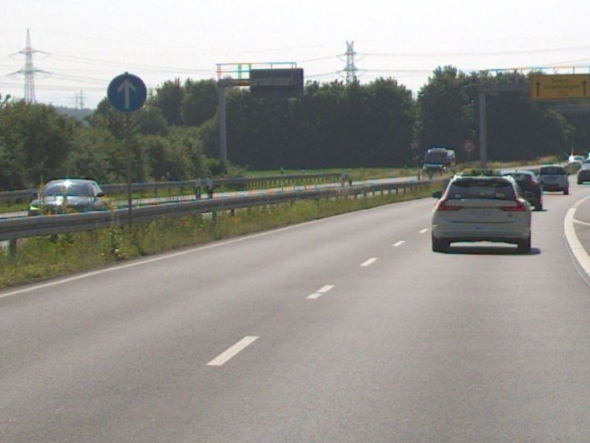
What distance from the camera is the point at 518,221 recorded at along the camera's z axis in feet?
170

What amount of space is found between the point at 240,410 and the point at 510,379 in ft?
10.3

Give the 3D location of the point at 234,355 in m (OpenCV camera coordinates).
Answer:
(-0.48, 1.06, 22.77)

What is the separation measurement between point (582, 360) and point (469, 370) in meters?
1.51

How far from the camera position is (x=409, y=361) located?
72.3ft

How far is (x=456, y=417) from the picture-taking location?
55.9ft

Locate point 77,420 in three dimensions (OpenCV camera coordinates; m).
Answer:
(-1.27, 1.16, 16.81)

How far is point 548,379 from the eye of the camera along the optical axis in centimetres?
2029

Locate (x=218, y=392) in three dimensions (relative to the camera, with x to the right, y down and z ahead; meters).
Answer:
(-0.51, 1.13, 19.11)

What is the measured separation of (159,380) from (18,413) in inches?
105

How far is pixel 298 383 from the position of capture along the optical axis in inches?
778

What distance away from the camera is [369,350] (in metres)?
23.1

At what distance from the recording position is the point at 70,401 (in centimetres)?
1826

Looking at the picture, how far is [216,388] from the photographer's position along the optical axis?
62.9 ft

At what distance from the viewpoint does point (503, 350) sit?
2328 cm
